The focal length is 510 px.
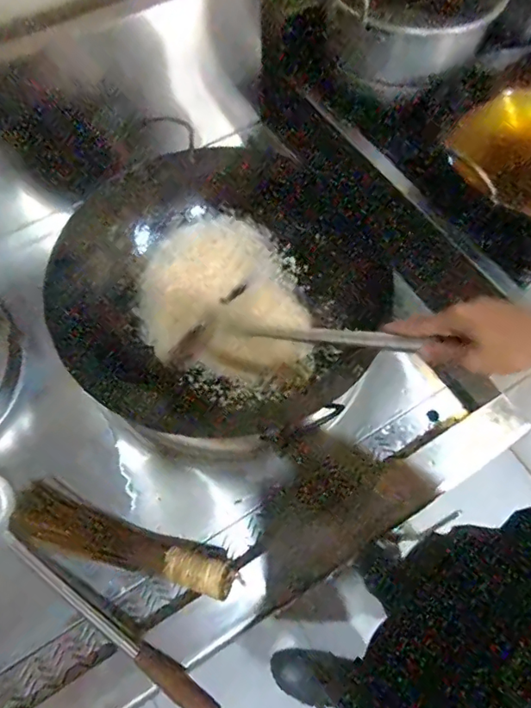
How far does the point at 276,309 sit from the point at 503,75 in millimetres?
565

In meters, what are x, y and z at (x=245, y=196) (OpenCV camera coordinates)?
(-0.034, -0.261, 0.842)

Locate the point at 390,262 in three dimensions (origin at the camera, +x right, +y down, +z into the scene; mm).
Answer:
(204, -150, 832)

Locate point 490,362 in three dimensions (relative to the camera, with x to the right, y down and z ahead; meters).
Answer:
(0.229, 0.008, 0.515)

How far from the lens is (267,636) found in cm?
135.8

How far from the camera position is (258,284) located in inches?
32.93

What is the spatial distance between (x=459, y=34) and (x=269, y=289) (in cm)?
49.8

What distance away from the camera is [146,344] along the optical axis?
0.765 m

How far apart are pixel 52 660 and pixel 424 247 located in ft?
2.646

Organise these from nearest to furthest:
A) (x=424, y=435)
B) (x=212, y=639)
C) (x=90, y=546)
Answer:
(x=212, y=639), (x=90, y=546), (x=424, y=435)

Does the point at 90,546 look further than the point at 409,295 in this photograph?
No

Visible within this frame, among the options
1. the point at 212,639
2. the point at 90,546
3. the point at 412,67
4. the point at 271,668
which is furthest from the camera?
the point at 271,668

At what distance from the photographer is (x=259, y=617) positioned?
0.655m

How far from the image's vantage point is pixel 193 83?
103.2 cm

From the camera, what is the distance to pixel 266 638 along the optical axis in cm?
135.6

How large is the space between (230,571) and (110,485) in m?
0.438

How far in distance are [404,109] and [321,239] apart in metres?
0.323

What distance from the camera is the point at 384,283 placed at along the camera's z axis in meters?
0.824

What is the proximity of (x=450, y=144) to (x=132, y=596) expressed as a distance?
93.6 centimetres

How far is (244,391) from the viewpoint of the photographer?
73.4cm

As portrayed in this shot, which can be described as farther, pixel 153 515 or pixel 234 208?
pixel 153 515

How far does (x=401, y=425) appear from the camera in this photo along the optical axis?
817 millimetres

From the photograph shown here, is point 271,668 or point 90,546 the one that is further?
point 271,668
